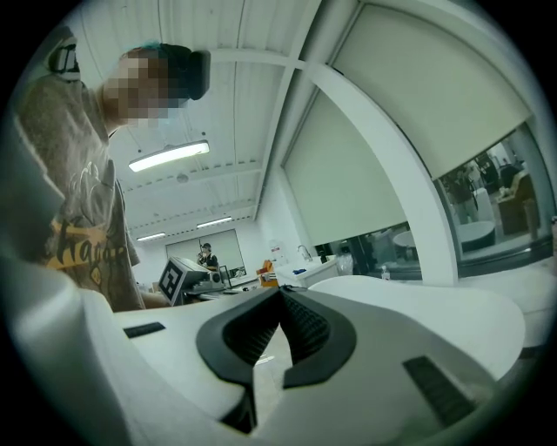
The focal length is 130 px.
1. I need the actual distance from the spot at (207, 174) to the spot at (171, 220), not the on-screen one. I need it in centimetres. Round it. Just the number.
252
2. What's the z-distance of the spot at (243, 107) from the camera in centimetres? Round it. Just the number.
129
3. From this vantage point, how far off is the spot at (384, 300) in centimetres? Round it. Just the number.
69
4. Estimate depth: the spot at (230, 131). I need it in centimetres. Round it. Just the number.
159
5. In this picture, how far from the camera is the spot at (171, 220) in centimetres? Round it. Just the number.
338
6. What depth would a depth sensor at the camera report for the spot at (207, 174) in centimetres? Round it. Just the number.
213
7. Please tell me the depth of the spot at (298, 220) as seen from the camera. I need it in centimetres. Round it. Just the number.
206
